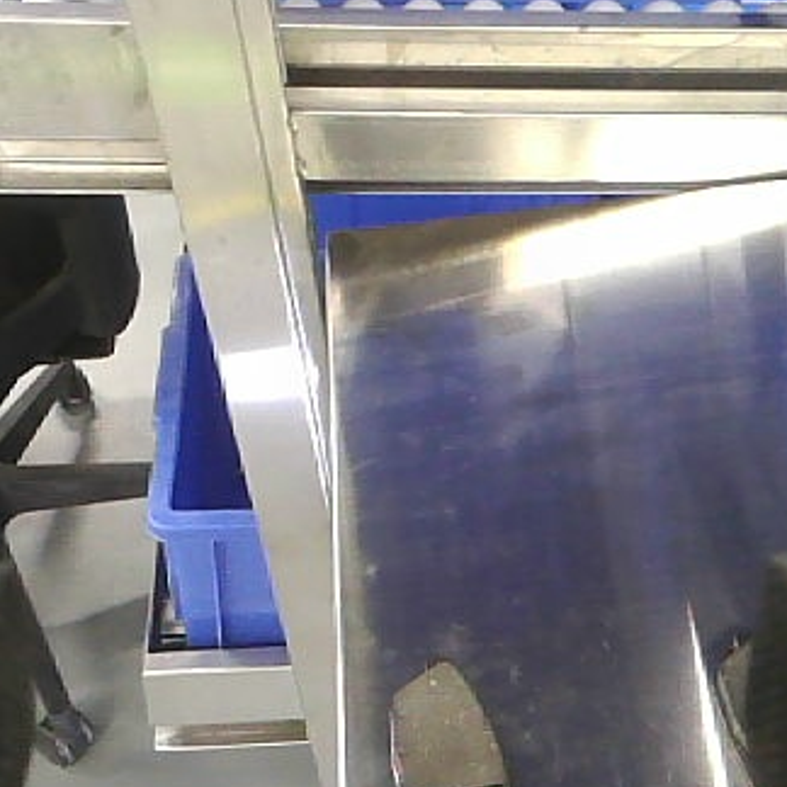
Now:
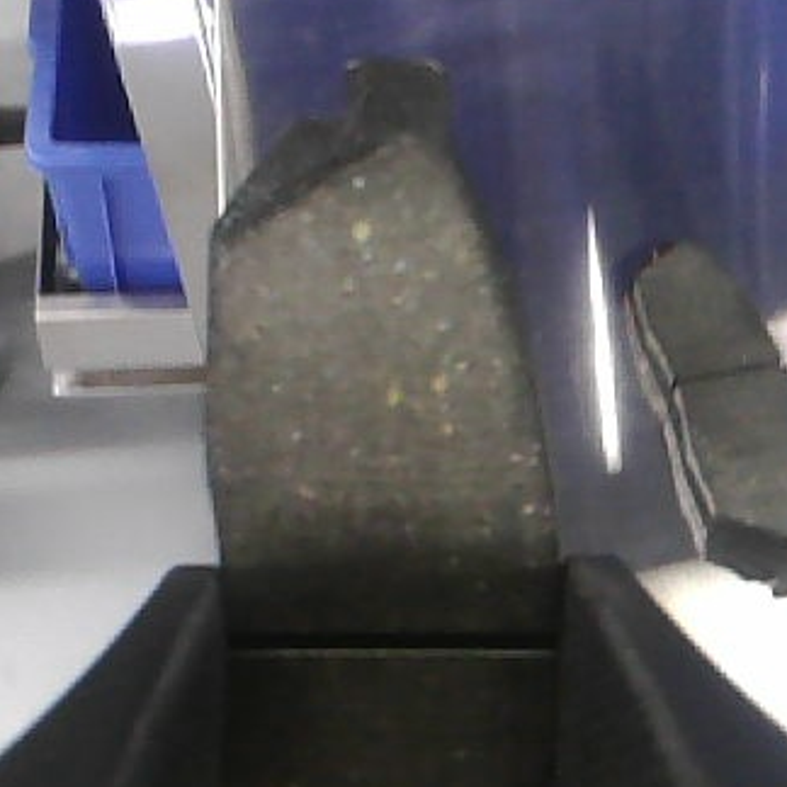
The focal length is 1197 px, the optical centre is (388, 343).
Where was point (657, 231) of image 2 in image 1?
[740, 621]
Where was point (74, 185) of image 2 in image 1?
[187, 547]
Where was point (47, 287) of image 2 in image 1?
[156, 644]
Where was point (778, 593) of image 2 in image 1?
out of view
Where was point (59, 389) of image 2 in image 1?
[160, 744]
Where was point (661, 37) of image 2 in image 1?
[731, 435]
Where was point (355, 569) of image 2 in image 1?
out of view
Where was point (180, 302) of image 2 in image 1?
[282, 659]
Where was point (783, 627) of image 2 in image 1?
out of view
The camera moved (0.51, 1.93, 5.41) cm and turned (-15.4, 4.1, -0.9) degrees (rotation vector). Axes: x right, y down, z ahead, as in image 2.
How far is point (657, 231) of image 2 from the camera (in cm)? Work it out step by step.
Same point in image 1: (740, 621)
Lens distortion: small
With the camera's turn undone = (740, 621) rotated by (15.4, -4.1, 0.9) degrees = (639, 297)
Parallax in y = 297 - 231 = 66 px
Pixels from centre = 297 - 343 = -46 px
Depth = (focal length * move down - pixels from centre * move ahead) / parallax = (1197 * 1.93 - (-46) * 5.41) / 66 = (2310.21 - (-248.86)) / 66 = 2559.07 / 66 = 38.8 cm
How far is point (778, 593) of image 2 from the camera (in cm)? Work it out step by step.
Same point in image 1: out of view, so can't triangulate
Estimated depth ~ 31.5 cm
